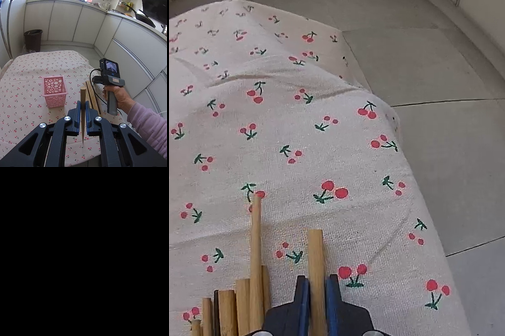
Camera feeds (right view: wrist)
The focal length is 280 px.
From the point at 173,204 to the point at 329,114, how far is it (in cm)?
11.0

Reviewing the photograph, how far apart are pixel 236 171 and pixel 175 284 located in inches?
2.85

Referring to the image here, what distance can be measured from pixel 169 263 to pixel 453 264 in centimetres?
38.3

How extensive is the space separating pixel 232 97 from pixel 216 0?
93.3 centimetres

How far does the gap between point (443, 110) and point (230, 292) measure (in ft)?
1.74

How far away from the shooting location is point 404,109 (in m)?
0.53

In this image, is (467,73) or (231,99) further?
(467,73)

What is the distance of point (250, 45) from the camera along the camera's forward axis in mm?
201

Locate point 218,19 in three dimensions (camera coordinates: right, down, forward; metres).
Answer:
(-0.116, -0.160, 0.239)

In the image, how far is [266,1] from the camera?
0.80m

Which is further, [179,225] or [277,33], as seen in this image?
[277,33]

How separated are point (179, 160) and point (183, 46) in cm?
14.0

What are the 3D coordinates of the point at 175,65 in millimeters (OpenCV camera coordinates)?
(-137, -96, 201)

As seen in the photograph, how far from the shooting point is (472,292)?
1.166ft

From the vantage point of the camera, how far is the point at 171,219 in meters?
0.14

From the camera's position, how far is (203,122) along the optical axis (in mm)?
165

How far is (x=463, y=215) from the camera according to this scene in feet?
1.38

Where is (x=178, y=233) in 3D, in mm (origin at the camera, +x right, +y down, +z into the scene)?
(-87, 33, 132)

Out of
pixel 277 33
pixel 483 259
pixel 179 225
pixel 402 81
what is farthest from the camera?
pixel 402 81

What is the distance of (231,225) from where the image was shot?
0.444 ft

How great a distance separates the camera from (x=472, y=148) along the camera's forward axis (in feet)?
1.60

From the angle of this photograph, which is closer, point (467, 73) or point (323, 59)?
point (323, 59)

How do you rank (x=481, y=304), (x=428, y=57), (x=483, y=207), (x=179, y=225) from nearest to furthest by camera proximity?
(x=179, y=225) → (x=481, y=304) → (x=483, y=207) → (x=428, y=57)
